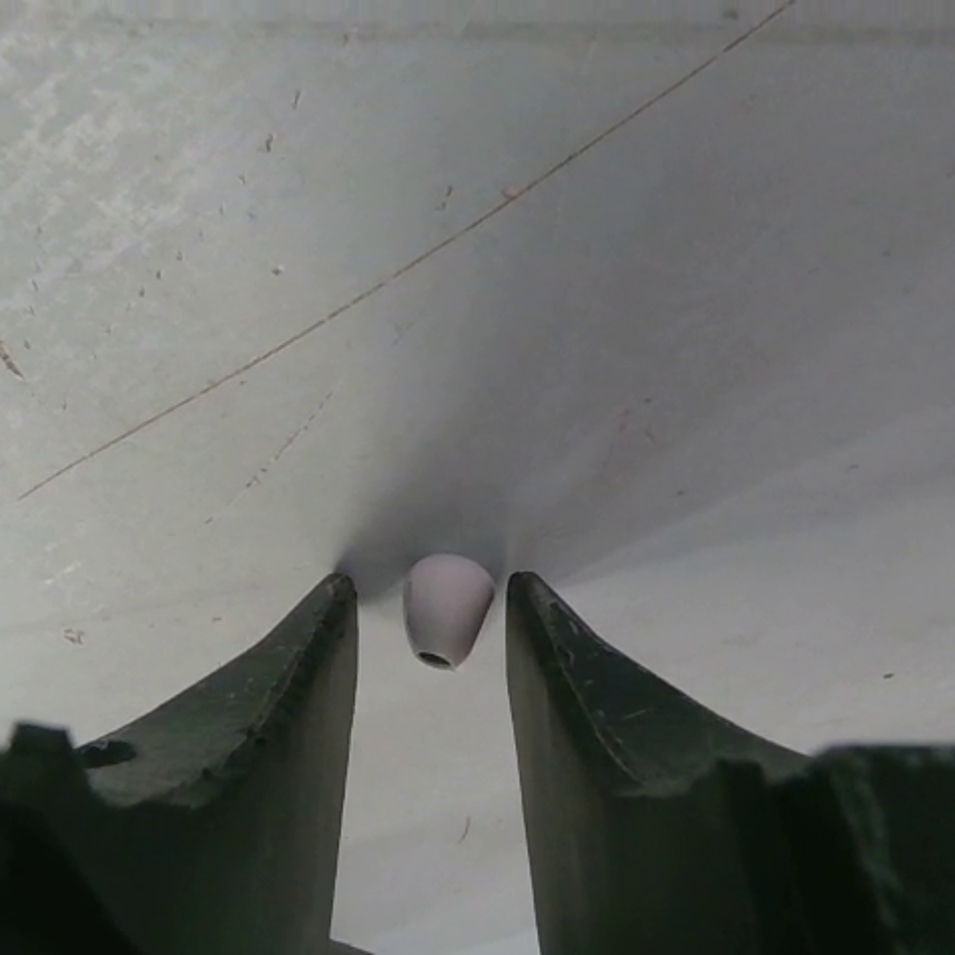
State the distance between the gripper fingertips and the white earbud at (450, 582).
About 0.008m
